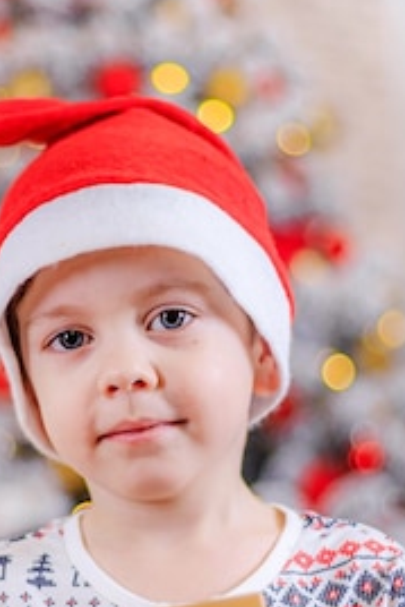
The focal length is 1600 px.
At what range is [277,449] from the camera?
8.65 ft

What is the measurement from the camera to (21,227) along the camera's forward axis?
3.50 ft

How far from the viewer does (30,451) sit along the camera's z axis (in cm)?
252

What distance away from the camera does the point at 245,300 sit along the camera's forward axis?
3.49ft

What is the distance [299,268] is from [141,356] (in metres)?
1.72

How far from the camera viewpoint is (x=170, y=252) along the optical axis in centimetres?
104

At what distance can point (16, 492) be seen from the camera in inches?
93.4

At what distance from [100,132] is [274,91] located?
1.73 m

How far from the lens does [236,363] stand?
40.9 inches

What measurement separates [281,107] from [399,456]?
24.5 inches

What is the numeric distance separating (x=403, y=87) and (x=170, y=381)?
282 cm

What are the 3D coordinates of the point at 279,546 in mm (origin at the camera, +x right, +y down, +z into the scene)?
(51, 160, 1053)

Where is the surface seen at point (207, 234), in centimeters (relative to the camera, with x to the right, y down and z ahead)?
(0, -5, 105)

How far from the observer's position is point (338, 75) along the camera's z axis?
3648 mm

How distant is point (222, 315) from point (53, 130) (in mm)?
193

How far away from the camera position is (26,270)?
105 centimetres

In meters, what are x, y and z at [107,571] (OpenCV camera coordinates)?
(-0.06, 0.18, 1.05)

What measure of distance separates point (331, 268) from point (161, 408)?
176 cm
